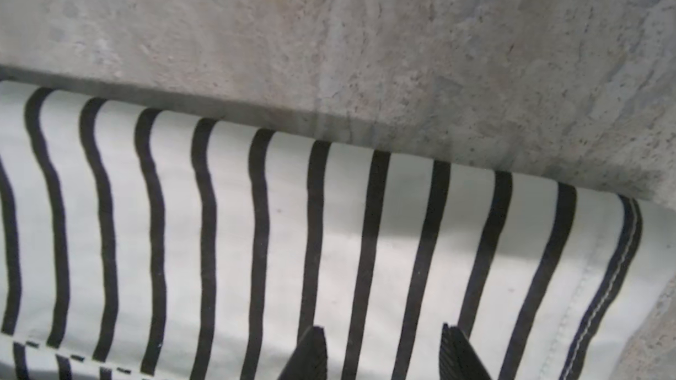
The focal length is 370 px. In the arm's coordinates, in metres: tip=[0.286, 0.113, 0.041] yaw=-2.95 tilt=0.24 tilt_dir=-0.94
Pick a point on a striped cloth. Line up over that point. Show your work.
Striped cloth: at (92, 258)
Spot straight below the gripper: (385, 267)
Error right in the image ≈ -0.110 m
Error up in the image ≈ -0.003 m
Image right, in the arm's axes = (cos(yaw), sin(yaw)) = (cos(-2.95), sin(-2.95)) = (-0.982, -0.190)
Image up, in the arm's axes = (-sin(yaw), cos(yaw)) = (0.190, -0.982)
Move = error right · image right + error up · image up = -0.110 · (-0.982, -0.190) + (-0.003) · (0.190, -0.982) = (0.107, 0.024) m
Target = tip + move = (0.286, 0.113) + (0.107, 0.024) = (0.393, 0.137) m
Length of the move = √(0.107² + 0.024²) = 0.110 m
Already lined up (within 0.02 m)? 0.110 ≥ 0.02, so no
